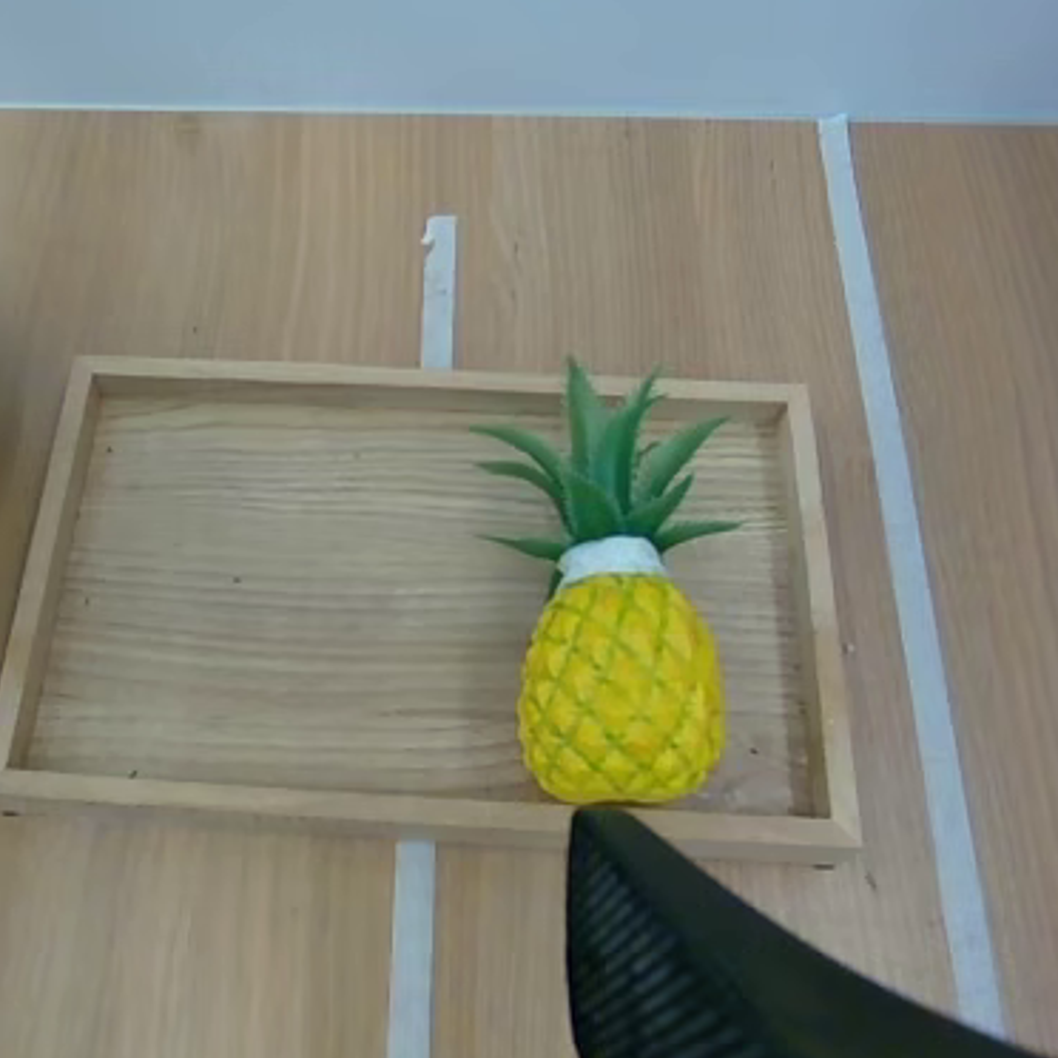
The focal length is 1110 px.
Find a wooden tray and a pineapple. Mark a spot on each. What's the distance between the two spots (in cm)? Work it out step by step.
Wooden tray: pixel (274, 627), depth ≈ 36.6 cm
Pineapple: pixel (621, 701), depth ≈ 29.2 cm
Difference across the image ≈ 10.0 cm
Depth difference = 36.6 - 29.2 = 7.4 cm
Total distance = √(difference across the image² + depth difference²) = √(10.0² + 7.4²) = 12.4 cm
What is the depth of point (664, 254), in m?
0.436
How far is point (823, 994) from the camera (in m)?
0.074
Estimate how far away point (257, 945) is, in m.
0.331
